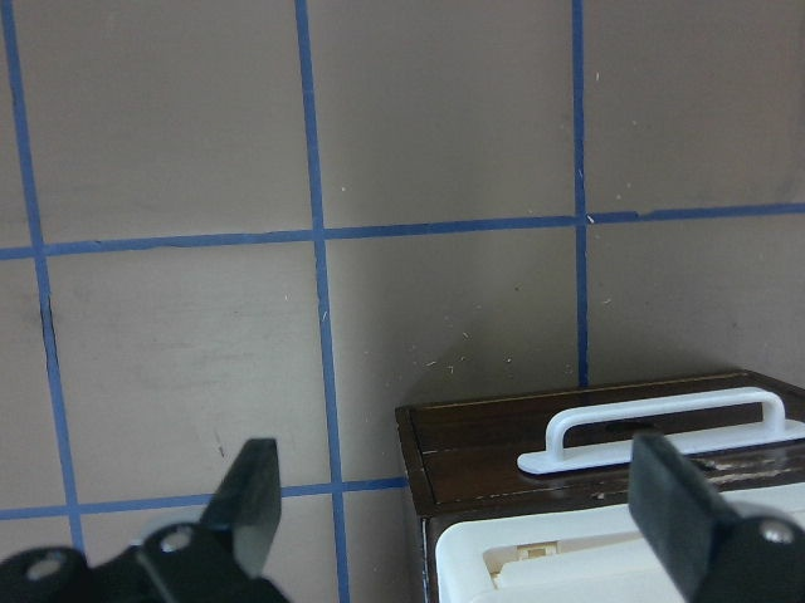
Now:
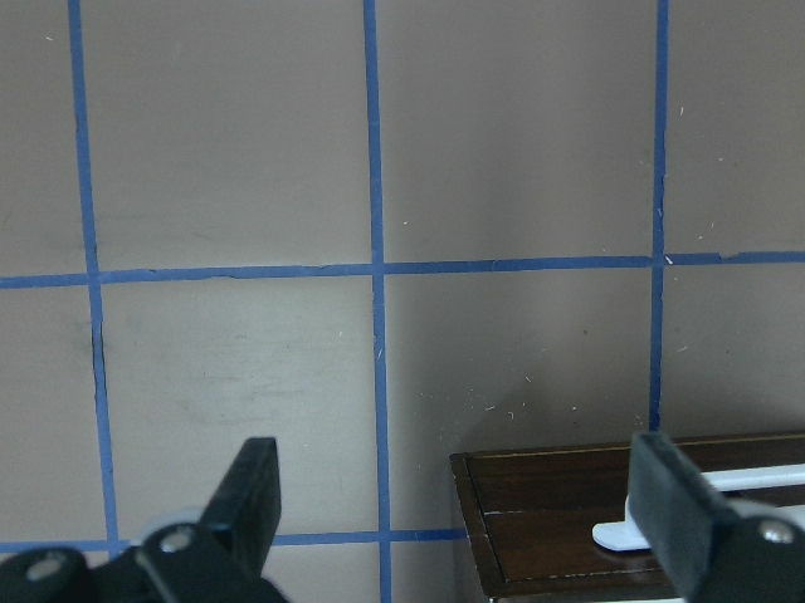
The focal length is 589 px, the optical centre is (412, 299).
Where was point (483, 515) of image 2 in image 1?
[421, 454]
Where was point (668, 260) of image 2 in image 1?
[590, 219]
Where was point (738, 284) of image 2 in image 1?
[655, 239]
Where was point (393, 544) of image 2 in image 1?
[345, 494]
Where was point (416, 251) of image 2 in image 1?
[356, 217]
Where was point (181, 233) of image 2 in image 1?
[125, 204]
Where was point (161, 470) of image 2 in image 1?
[116, 436]
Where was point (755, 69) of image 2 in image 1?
[664, 39]
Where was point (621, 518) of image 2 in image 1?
[543, 448]
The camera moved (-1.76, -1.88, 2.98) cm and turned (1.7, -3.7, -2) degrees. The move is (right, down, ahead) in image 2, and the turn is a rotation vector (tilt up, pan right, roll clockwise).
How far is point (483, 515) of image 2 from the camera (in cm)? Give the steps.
Same point in image 1: (421, 454)
Lens distortion: small
With the camera's turn undone = (421, 454) rotated by (-1.7, 3.7, 2) degrees = (454, 474)
Disparity in y = 474 - 515 = -41 px
Pixels from centre = 474 - 299 = 175 px
Depth = (focal length * move down - pixels from centre * move ahead) / disparity = (589 * (-1.88) - 175 * 2.98) / (-41) = (-1107.32 - 521.5) / (-41) = -1628.82 / (-41) = 39.7 cm
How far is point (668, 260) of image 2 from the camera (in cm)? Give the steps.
Same point in image 1: (590, 219)
Lens distortion: small
With the camera's turn undone = (590, 219) rotated by (-1.7, 3.7, 2) degrees = (634, 242)
Disparity in x = 634 - 668 = -34 px
Pixels from centre = 634 - 412 = 222 px
Depth = (focal length * move right - pixels from centre * move ahead) / disparity = (589 * (-1.76) - 222 * 2.98) / (-34) = (-1036.64 - 661.56) / (-34) = -1698.2 / (-34) = 49.9 cm
